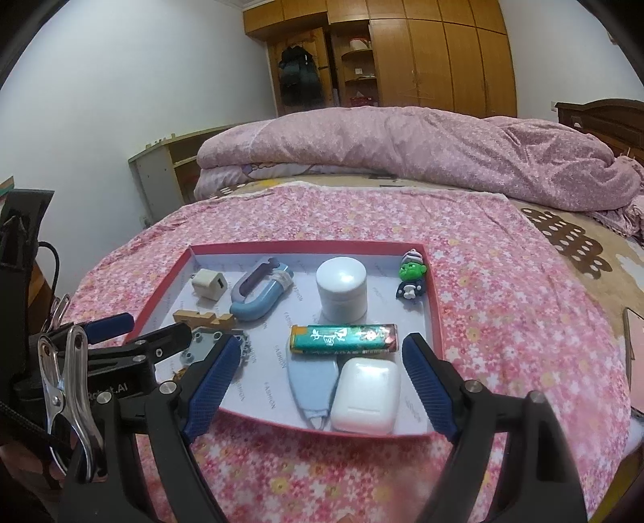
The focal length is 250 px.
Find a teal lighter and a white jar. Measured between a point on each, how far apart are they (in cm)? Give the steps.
Teal lighter: pixel (314, 338), depth ≈ 17.7 cm
White jar: pixel (341, 278), depth ≈ 19.2 cm
Gap in the image plane ≈ 4.8 cm
Depth gap = 19.2 - 17.7 = 1.5 cm
Total distance = sqrt(gap in the image plane^2 + depth gap^2) = sqrt(4.8^2 + 1.5^2) = 5.0 cm
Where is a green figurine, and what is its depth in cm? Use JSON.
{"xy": [410, 271], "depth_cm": 21.1}
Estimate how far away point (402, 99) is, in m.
2.09
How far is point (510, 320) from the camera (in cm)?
16.5
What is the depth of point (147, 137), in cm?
121.9
